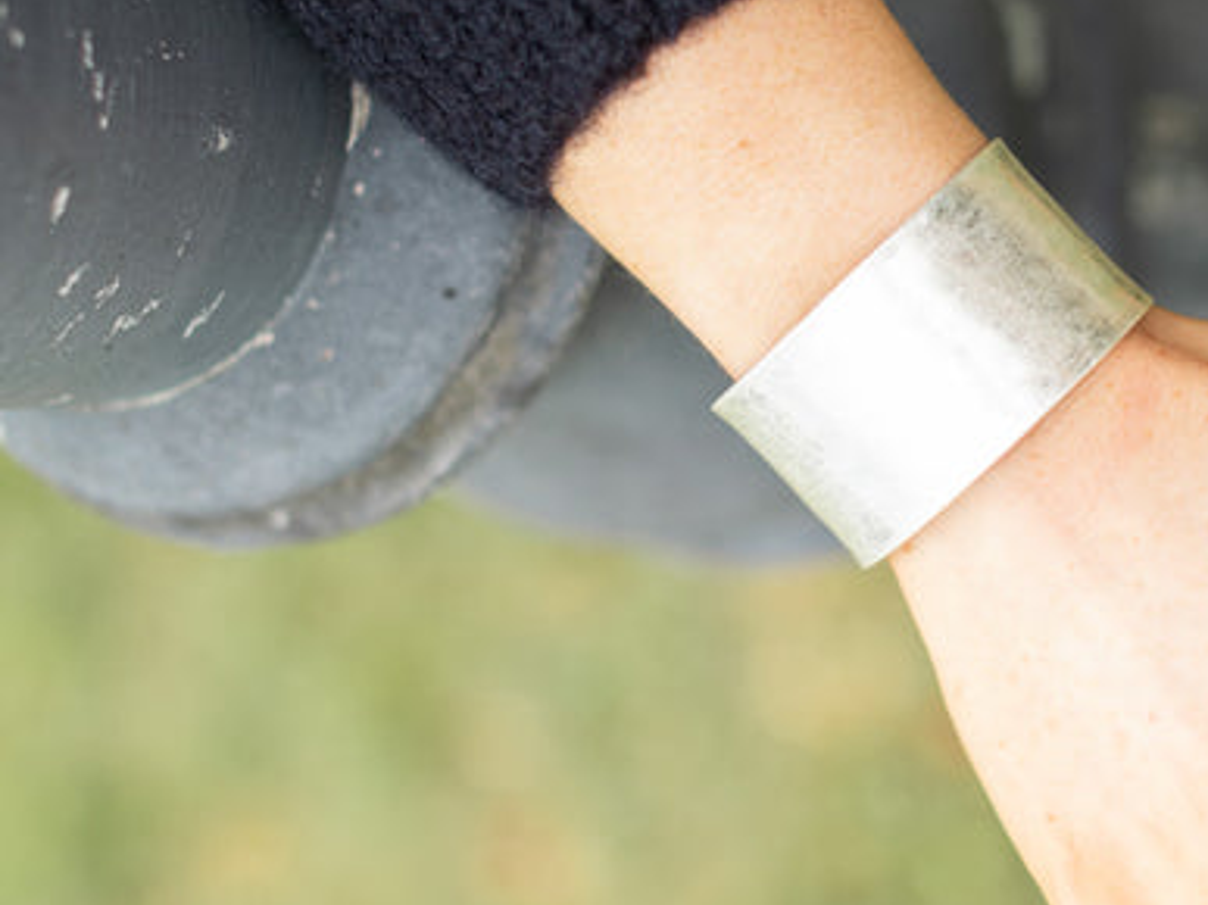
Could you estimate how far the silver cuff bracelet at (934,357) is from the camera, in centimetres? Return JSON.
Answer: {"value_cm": 45.8}
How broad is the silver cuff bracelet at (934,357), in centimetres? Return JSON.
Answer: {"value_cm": 3.4}
